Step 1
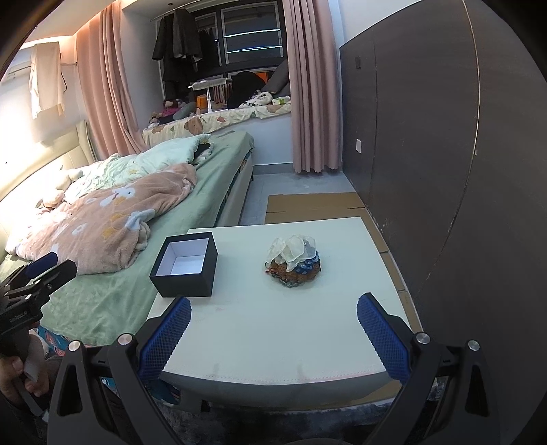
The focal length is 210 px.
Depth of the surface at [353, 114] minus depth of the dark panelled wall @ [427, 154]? around 72.4 centimeters
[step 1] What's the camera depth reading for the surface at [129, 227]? around 47.3 centimeters
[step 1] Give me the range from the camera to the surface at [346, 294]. around 33.0 centimeters
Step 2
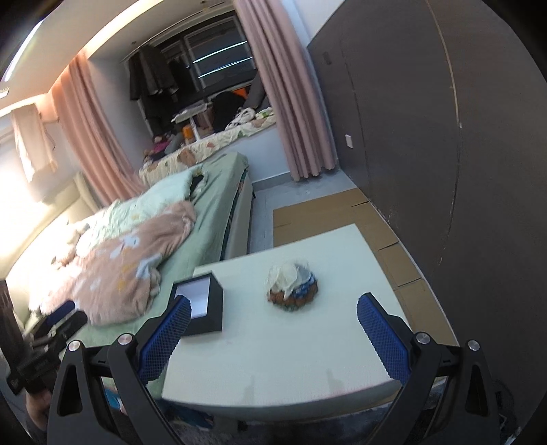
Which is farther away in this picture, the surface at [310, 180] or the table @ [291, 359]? the surface at [310, 180]
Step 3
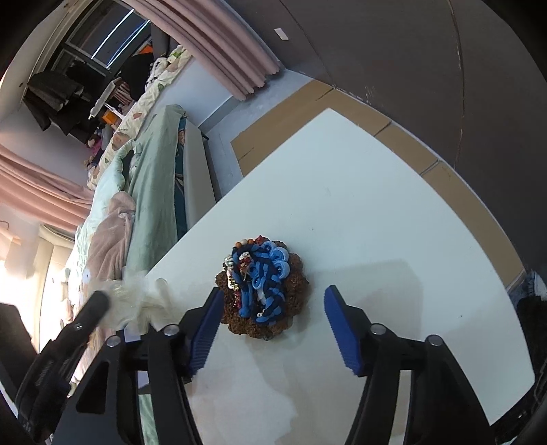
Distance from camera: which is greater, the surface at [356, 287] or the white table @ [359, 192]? the white table @ [359, 192]
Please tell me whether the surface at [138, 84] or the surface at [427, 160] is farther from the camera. the surface at [138, 84]
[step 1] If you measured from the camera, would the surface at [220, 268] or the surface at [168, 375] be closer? the surface at [168, 375]
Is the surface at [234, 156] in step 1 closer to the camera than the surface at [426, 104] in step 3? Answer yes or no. no
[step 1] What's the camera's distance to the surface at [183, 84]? around 174.3 centimeters
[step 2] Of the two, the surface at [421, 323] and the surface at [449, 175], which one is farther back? the surface at [421, 323]
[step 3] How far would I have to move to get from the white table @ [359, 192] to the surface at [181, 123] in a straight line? around 139.2 centimeters
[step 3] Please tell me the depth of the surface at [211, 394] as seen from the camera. around 18.4 centimeters
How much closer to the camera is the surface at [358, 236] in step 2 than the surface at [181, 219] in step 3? 17.6 centimeters
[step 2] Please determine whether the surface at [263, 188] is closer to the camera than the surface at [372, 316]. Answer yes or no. no
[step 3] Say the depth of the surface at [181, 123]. around 115.9 centimeters
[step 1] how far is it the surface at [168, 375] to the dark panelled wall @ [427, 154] around 97.3 centimeters
